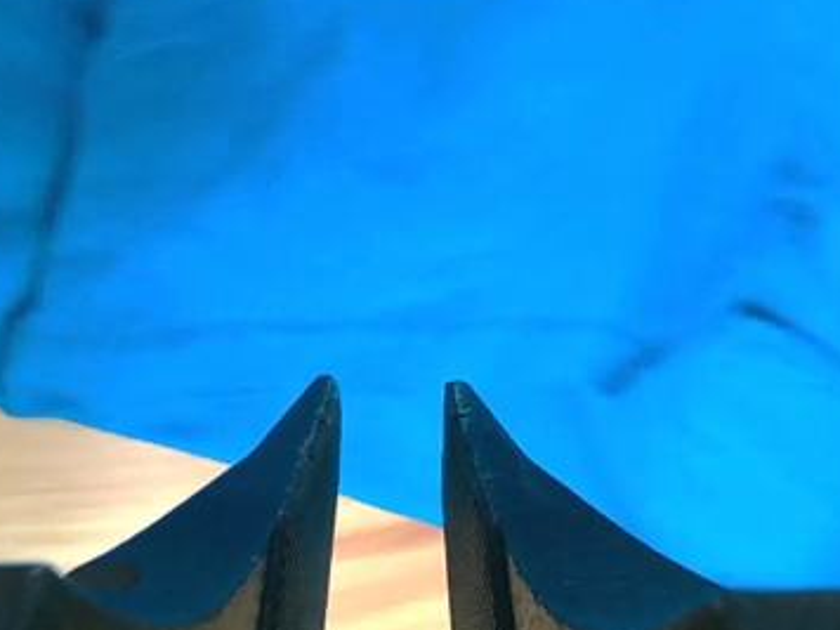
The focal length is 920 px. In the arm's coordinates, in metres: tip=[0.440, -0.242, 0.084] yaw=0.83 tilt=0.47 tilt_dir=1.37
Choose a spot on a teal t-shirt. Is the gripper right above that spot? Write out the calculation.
Teal t-shirt: pixel (522, 57)
Spot straight below the gripper: (271, 207)
Gap right in the image: about 0.057 m
Gap up in the image: about 0.026 m
Image right, in the arm's axes = (cos(yaw), sin(yaw)) = (cos(0.83), sin(0.83)) = (0.675, 0.738)
Image up, in the arm's axes = (-sin(yaw), cos(yaw)) = (-0.738, 0.675)
Move = gap right * image right + gap up * image up = 0.057 * (0.675, 0.738) + 0.026 * (-0.738, 0.675) = (0.019, 0.060) m
New position = tip + move = (0.440, -0.242) + (0.019, 0.060) = (0.459, -0.182) m
Length of the move = sqrt(0.019^2 + 0.060^2) = 0.063 m
Lined up (within 0.02 m)? 0.063 >= 0.02, so no
